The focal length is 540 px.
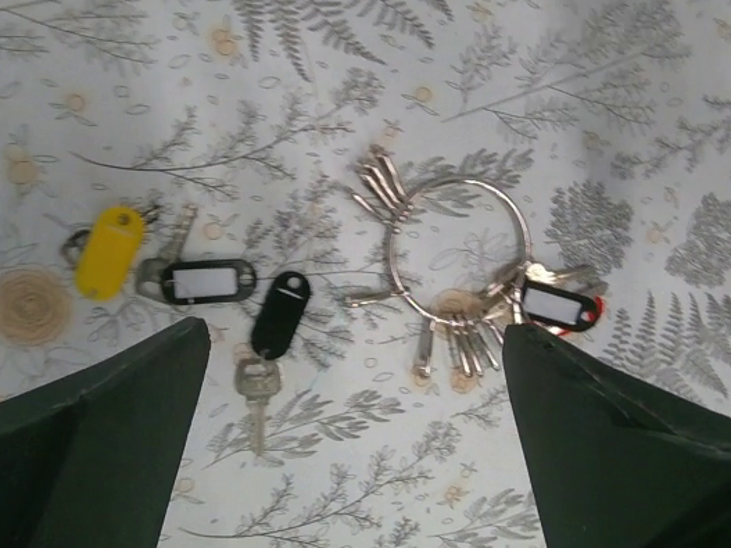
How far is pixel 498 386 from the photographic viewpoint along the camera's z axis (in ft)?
1.047

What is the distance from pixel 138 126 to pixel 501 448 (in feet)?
0.885

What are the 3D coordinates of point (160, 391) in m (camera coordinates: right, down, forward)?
(-0.044, 0.025, 0.115)

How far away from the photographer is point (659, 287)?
33.7 cm

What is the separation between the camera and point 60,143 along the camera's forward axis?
260 mm

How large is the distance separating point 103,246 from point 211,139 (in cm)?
7.5

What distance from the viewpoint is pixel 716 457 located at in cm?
6.1

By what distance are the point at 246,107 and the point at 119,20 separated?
7.3 centimetres

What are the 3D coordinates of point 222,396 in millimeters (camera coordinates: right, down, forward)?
(-76, 64, 286)

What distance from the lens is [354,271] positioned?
0.295m

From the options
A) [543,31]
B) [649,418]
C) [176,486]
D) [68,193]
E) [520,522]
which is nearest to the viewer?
[649,418]

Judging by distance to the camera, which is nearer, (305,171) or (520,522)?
(305,171)

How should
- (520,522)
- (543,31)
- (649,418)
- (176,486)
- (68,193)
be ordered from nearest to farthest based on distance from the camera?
(649,418) → (68,193) → (176,486) → (543,31) → (520,522)

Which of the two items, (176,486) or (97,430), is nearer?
(97,430)

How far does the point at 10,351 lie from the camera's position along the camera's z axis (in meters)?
0.263

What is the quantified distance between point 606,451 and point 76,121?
0.270 metres

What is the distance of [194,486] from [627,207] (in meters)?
0.297

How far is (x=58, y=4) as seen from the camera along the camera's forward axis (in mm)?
255

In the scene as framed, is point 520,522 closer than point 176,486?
No

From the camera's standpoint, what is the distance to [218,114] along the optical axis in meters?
0.274

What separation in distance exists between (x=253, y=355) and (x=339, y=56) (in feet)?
0.543

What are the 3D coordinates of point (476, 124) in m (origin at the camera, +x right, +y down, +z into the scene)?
(0.063, -0.085, 0.303)

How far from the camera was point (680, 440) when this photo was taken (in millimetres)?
70
